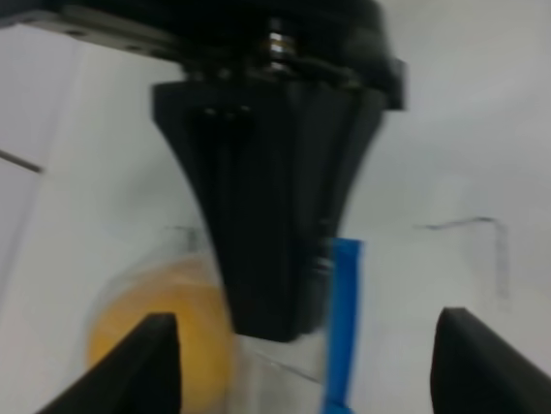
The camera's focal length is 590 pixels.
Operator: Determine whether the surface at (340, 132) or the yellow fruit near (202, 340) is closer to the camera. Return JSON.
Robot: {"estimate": "surface at (340, 132)"}
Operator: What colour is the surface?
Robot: White
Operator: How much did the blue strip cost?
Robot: Can't tell from a photo.
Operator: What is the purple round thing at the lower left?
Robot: It's orange-yellow, not purple; unclear what it is.
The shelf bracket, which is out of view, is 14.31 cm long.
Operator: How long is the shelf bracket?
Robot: 14.31 cm
